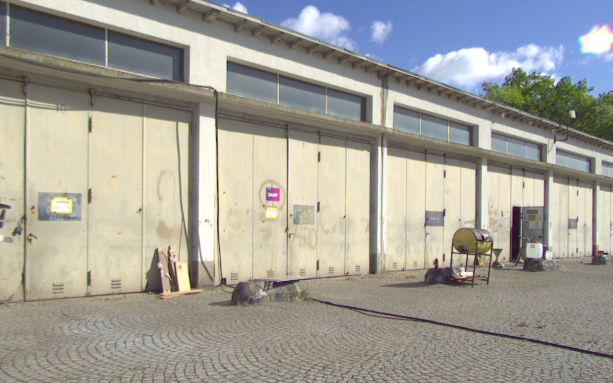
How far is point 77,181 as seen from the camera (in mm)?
8983

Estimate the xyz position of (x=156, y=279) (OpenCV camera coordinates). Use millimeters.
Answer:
(-2937, 1664, 10001)

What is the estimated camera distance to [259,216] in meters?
12.0

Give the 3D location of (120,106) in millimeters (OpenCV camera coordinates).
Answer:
(-3476, -1532, 9663)

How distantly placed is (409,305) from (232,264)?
4058mm

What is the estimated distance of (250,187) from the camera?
11838 mm

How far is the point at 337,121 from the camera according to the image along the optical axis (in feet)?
44.8

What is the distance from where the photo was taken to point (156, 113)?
33.4ft

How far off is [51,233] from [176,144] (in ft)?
9.88

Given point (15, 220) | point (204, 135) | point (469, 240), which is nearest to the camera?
point (15, 220)

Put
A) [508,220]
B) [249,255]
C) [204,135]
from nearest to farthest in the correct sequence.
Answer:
[204,135] → [249,255] → [508,220]

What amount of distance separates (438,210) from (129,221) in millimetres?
10763

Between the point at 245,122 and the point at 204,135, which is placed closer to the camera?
the point at 204,135

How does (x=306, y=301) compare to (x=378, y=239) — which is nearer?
(x=306, y=301)

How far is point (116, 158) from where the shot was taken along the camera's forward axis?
31.4ft

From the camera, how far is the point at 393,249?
613 inches

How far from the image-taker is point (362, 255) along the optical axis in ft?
47.8

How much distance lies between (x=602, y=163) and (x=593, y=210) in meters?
2.45

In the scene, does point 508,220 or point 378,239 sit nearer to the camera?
point 378,239

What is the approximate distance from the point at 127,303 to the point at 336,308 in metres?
3.54

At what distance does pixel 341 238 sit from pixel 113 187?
649 centimetres

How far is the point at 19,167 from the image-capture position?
8.34 metres

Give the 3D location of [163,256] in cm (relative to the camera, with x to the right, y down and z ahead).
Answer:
(-279, 123, 1002)
